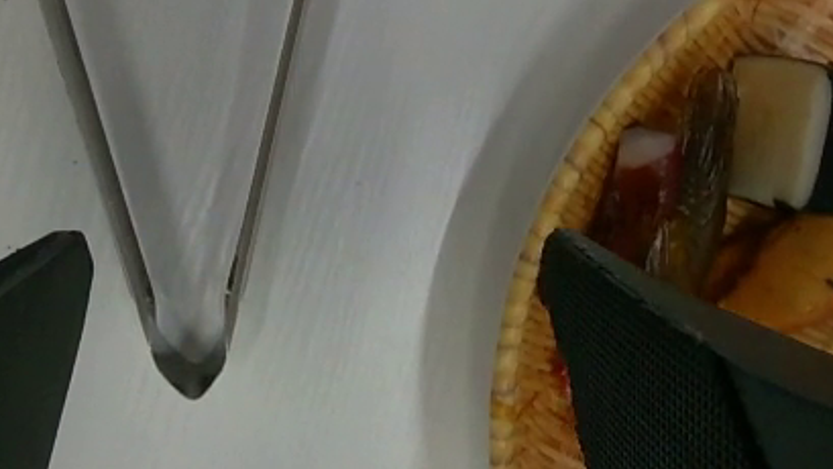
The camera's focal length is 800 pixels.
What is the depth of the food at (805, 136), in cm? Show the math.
Actual size: about 3.8 cm
Edge pixels: (794, 209), (817, 64)
Apparent size = sqrt((817 - 794)^2 + (209 - 64)^2) = 147 px
Distance = focal length * actual size / apparent size = 800 * 3.8 / 147 = 20.7 cm
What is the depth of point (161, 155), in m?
0.241
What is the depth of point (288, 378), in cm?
25.4
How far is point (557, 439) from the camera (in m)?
0.246
